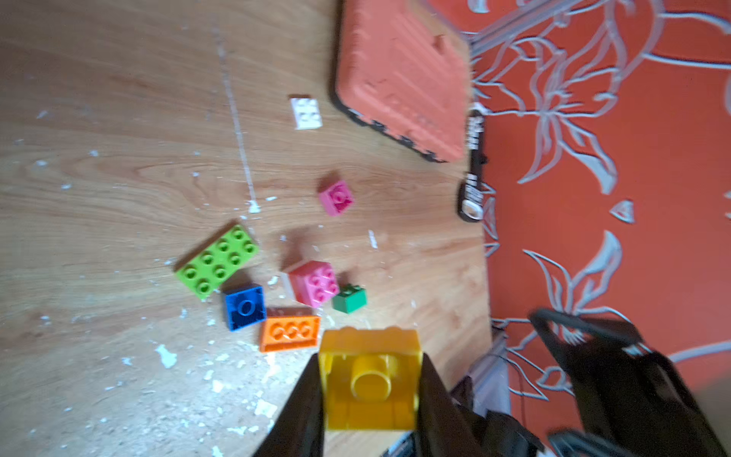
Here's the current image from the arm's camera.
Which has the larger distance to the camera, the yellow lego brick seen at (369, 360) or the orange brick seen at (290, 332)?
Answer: The orange brick.
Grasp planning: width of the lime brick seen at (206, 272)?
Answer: Approx. 32 mm.
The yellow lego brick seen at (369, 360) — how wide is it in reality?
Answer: Approx. 30 mm.
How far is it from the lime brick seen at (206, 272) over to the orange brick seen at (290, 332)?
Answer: Approx. 107 mm.
